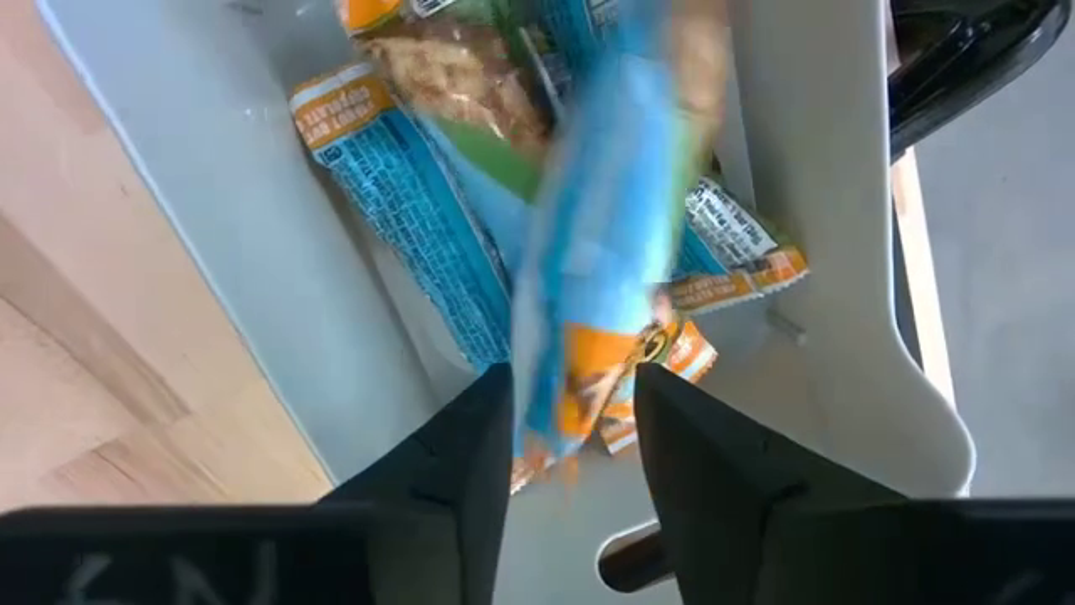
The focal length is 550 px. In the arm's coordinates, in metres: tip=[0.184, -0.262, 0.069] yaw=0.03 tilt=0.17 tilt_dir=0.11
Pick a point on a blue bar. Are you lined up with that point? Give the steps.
Blue bar: at (597, 252)
Where the gripper would land: (567, 353)
Error right in the picture ≈ 0.006 m
Error up in the picture ≈ 0.024 m
Picture right, in the arm's axes = (cos(yaw), sin(yaw)) = (cos(0.03), sin(0.03)) = (1.000, 0.030)
Picture up, in the arm's axes = (-sin(yaw), cos(yaw)) = (-0.030, 1.000)
Move = error right * picture right + error up * picture up = 0.006 * (1.000, 0.030) + 0.024 * (-0.030, 1.000) = (0.005, 0.024) m
Target = tip + move = (0.184, -0.262) + (0.005, 0.024) = (0.189, -0.238) m
Distance to move = sqrt(0.005^2 + 0.024^2) = 0.025 m
Lined up (within 0.02 m)? 0.025 >= 0.02, so no
